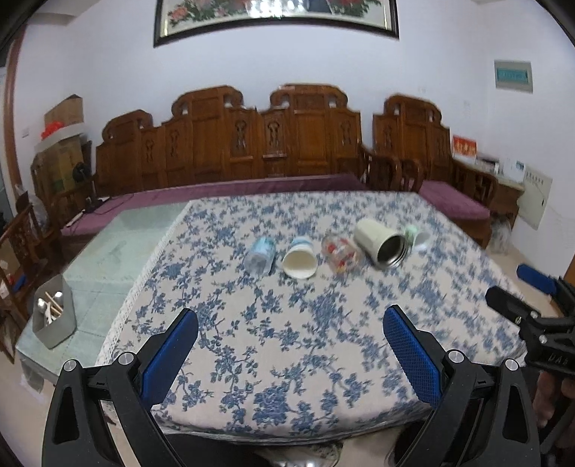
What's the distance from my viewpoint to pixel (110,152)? 1386 millimetres.
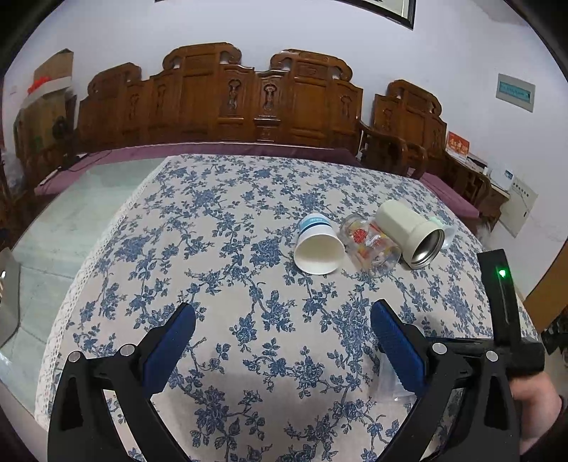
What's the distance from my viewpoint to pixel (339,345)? 234 millimetres.
